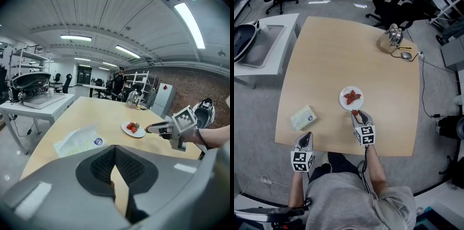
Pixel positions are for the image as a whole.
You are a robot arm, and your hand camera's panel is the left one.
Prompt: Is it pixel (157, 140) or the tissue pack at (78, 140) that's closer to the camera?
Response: tissue pack at (78, 140)

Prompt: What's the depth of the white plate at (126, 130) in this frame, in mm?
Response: 368

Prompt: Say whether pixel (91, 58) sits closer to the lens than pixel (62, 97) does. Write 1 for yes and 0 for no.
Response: 0

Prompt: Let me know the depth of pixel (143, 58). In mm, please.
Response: 2718

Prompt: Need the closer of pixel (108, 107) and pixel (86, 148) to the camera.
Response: pixel (86, 148)

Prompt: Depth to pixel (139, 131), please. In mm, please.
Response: 394

